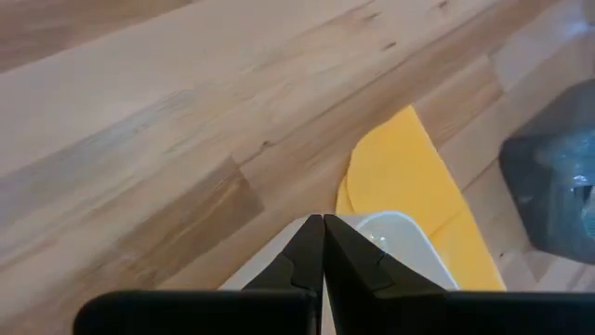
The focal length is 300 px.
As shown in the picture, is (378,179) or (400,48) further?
(400,48)

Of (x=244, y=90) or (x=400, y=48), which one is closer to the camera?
(x=244, y=90)

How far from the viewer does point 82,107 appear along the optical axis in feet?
0.524

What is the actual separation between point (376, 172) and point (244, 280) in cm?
12.0

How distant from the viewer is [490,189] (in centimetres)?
27.7

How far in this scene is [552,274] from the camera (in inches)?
12.01

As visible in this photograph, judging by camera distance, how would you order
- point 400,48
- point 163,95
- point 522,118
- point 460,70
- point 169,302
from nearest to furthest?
point 169,302
point 163,95
point 400,48
point 460,70
point 522,118

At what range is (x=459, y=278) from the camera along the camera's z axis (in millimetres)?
250

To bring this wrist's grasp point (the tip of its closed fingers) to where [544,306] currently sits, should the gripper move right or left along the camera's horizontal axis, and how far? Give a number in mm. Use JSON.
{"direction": "right", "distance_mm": 18}

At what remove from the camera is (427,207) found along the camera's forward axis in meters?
0.241

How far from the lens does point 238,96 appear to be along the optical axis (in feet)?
0.632

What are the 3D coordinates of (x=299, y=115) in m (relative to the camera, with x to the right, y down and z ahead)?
(0.000, -0.038, 0.208)

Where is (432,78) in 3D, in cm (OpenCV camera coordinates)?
(11.5, -7.9, 25.7)

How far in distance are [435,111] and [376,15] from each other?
3.65 inches

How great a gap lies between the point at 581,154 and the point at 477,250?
0.116 m

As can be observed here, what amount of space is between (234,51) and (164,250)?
129 mm

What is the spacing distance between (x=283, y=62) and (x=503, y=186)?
9.34 inches

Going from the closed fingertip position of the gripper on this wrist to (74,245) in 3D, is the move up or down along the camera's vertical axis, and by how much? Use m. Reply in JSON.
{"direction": "down", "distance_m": 0.020}

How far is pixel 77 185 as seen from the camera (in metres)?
0.157

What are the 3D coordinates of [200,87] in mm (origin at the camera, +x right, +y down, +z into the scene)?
(-61, -50, 184)

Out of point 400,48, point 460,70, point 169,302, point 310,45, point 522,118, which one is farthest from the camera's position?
point 522,118

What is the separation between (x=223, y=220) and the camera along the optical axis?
184mm

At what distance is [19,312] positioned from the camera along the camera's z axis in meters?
0.145

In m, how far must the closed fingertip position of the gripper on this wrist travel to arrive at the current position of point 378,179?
0.126

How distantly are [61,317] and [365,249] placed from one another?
0.543 feet

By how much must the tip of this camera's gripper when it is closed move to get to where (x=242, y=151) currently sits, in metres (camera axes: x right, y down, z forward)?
(-0.046, -0.031, 0.082)

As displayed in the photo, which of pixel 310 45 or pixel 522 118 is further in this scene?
pixel 522 118
